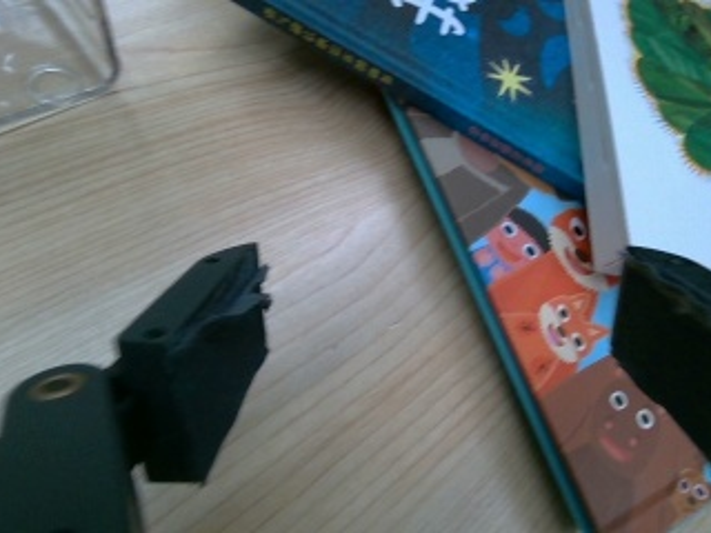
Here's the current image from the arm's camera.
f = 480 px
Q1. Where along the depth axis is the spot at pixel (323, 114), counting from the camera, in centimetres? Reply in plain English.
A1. The spot at pixel (323, 114) sits about 18.0 cm away.

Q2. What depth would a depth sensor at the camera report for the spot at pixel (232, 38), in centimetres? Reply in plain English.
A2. Close to 18.4 cm.

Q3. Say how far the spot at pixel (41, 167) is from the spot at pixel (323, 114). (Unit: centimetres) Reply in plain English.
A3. 9.1 cm or so.

